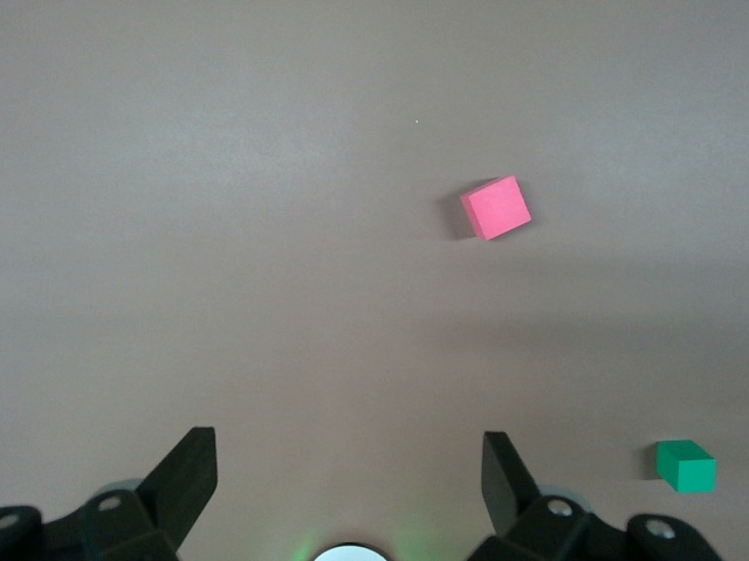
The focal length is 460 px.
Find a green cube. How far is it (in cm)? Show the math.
Location: (685, 464)
Opposite edges: (686, 441), (686, 492)
Span in the image = 492 - 441 = 51 px
Actual span ≈ 6.9 cm
Distance = focal length * actual span / span in the image = 460 * 6.9 / 51 = 62.2 cm
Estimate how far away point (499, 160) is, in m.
0.586
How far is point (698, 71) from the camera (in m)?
0.562
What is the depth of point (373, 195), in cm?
59.8
